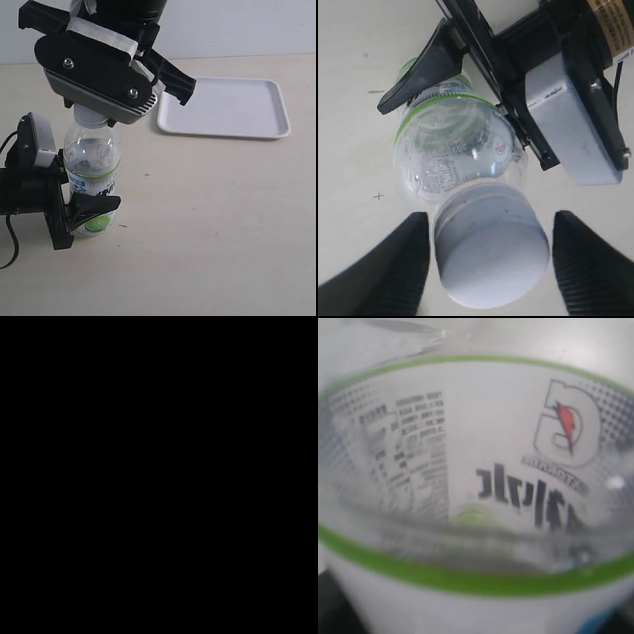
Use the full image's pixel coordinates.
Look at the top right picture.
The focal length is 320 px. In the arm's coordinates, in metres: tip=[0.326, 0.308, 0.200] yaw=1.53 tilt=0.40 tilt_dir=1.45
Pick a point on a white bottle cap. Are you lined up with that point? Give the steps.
White bottle cap: at (493, 252)
Spot straight below the gripper: (493, 237)
Error right in the image ≈ -0.004 m
Error up in the image ≈ 0.001 m
Image right, in the arm's axes = (cos(yaw), sin(yaw)) = (cos(1.53), sin(1.53)) = (0.041, 0.999)
Image up, in the arm's axes = (-sin(yaw), cos(yaw)) = (-0.999, 0.041)
Move = error right × image right + error up × image up = -0.004 × (0.041, 0.999) + 0.001 × (-0.999, 0.041) = (-0.001, -0.004) m
New position = tip + move = (0.326, 0.308) + (-0.001, -0.004) = (0.325, 0.304) m
Distance to move = √((-0.001)² + (-0.004)²) = 0.004 m
Lined up (within 0.02 m)? 0.004 < 0.02, so yes
